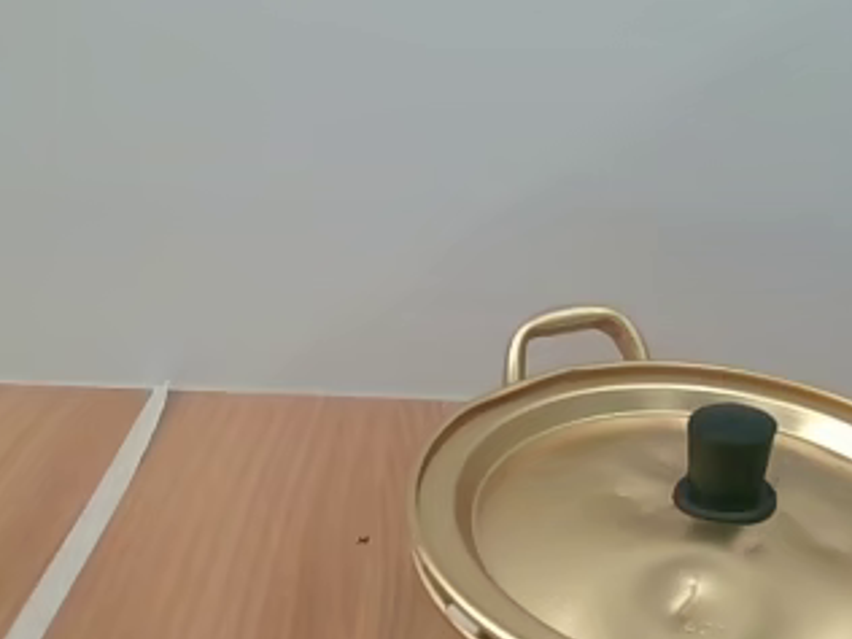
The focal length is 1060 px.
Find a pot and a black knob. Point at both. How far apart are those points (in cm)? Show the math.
Pot: pixel (740, 602), depth ≈ 25.5 cm
Black knob: pixel (729, 492), depth ≈ 27.5 cm
Gap in the image plane ≈ 2.6 cm
Depth gap = 27.5 − 25.5 = 2.0 cm
Straight-line distance = √(gap in the image plane² + depth gap²) = √(2.6² + 2.0²) = 3.3 cm
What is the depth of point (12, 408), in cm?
47.3
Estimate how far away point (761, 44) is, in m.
0.417
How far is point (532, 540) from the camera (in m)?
0.278
